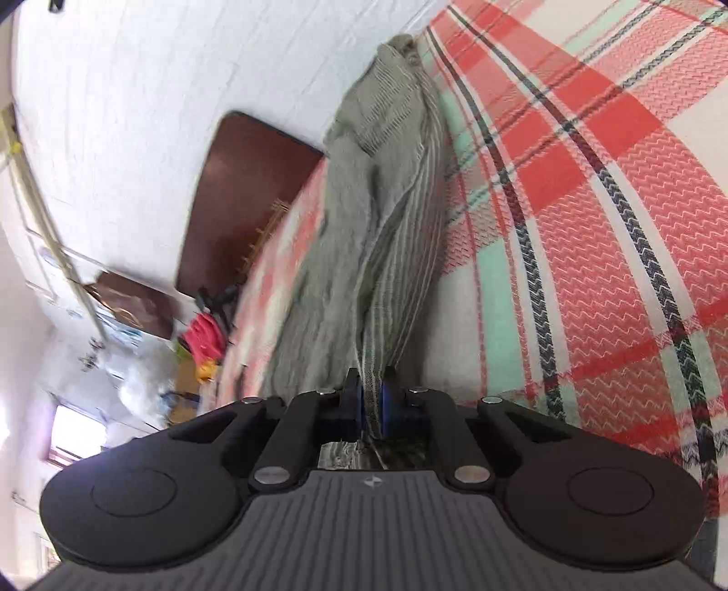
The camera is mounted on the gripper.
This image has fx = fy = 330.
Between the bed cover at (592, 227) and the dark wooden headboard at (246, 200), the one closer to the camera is the bed cover.
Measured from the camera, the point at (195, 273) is 117.5 cm away.
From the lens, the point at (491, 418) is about 8.1 cm away.
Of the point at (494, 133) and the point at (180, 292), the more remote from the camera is the point at (180, 292).
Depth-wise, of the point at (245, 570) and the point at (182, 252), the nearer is the point at (245, 570).
